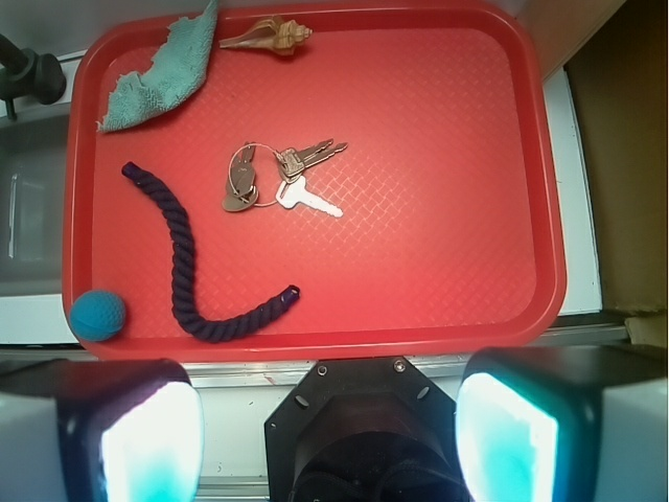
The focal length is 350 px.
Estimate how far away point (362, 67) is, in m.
0.29
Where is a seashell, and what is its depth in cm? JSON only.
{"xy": [270, 38], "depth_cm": 27.9}
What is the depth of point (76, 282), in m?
0.27
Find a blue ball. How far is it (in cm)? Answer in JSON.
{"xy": [98, 314], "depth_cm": 25.4}
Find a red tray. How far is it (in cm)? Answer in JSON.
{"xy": [460, 126], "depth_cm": 28.3}
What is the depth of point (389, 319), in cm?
27.4
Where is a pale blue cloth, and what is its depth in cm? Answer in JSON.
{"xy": [157, 73], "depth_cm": 27.1}
